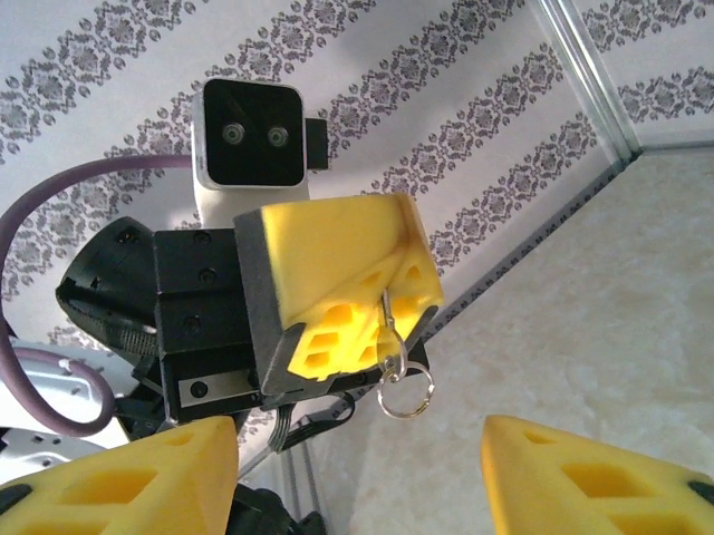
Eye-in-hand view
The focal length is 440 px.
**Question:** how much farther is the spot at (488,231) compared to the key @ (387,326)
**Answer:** 64.1 cm.

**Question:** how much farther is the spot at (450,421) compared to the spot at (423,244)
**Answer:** 41.9 cm.

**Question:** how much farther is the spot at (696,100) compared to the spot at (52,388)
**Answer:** 32.5 cm.

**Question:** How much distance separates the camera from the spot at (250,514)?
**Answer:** 40.1 cm.

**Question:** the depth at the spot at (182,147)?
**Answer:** 62.1 cm.

